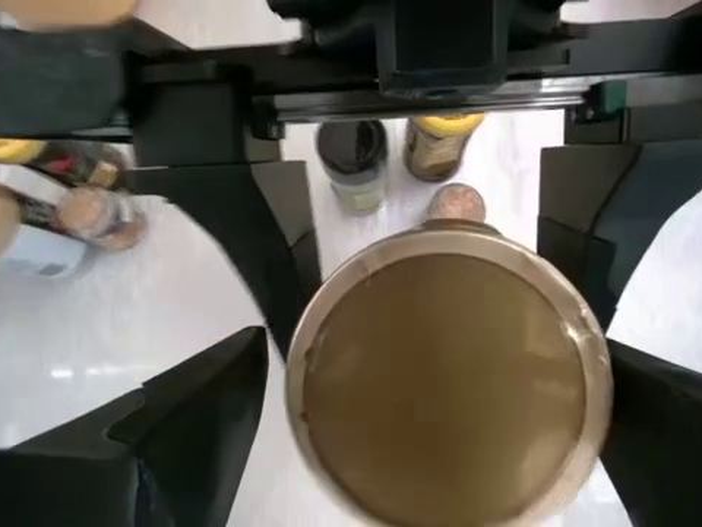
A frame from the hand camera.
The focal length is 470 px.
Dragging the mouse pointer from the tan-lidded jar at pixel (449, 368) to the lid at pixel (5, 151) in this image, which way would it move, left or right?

Left.

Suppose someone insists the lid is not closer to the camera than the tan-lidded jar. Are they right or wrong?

Right.

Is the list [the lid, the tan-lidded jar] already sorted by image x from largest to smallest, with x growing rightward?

No.

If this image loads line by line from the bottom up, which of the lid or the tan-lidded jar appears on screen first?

The tan-lidded jar.

